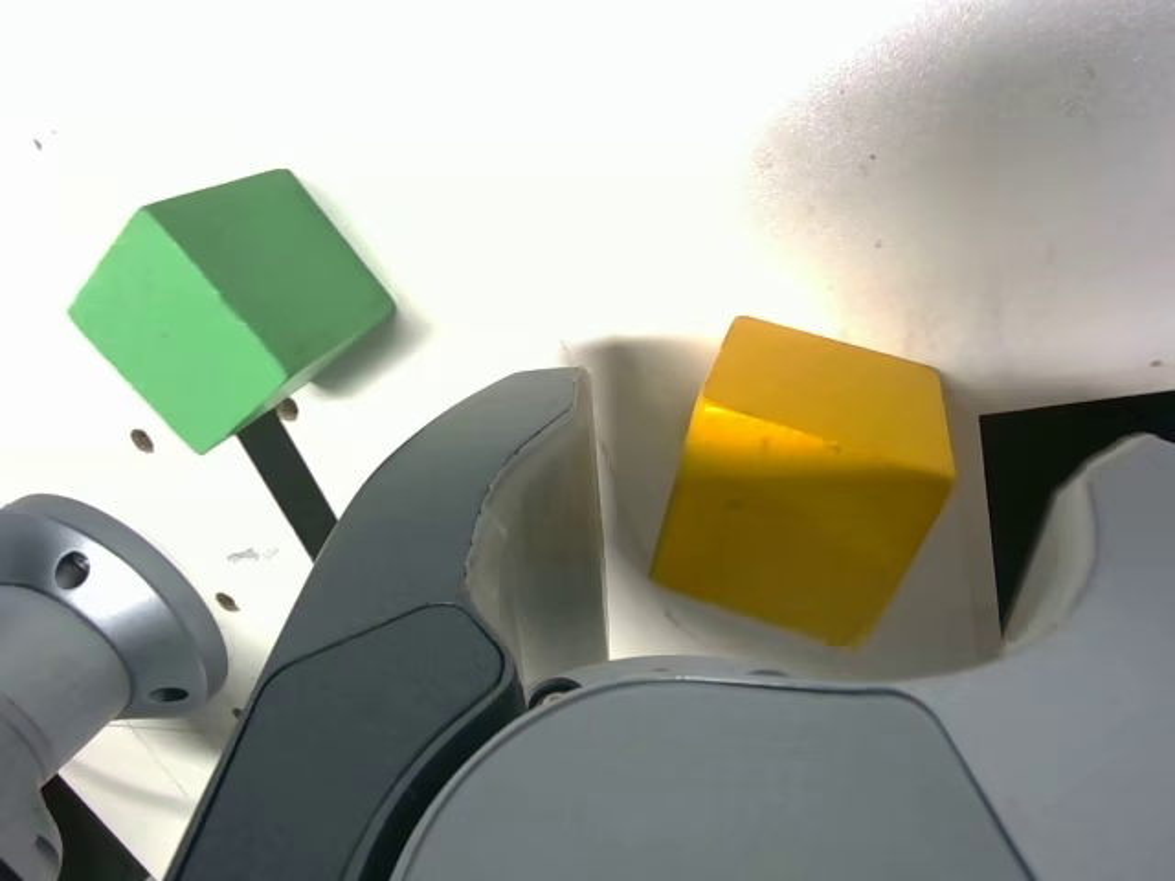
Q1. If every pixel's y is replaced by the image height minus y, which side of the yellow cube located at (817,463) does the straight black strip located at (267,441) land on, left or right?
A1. left

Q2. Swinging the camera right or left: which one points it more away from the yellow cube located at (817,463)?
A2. left

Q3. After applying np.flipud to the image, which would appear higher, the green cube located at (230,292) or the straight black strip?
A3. the straight black strip

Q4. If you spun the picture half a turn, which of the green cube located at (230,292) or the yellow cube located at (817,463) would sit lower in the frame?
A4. the green cube

